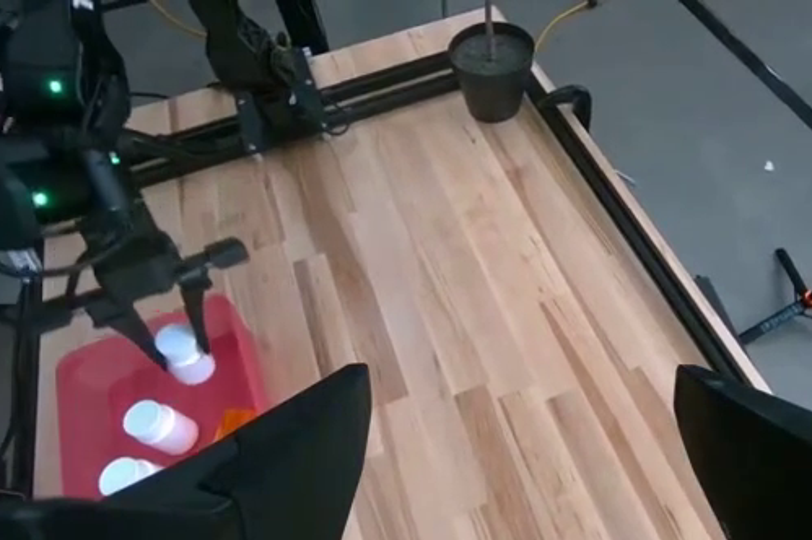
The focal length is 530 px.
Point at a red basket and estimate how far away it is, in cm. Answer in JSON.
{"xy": [108, 376], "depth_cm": 59.6}
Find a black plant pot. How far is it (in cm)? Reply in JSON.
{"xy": [492, 78], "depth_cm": 71.3}
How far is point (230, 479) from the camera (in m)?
0.061
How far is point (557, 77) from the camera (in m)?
2.130
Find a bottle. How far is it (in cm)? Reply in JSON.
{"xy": [158, 425], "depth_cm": 51.7}
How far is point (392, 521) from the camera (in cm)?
52.1
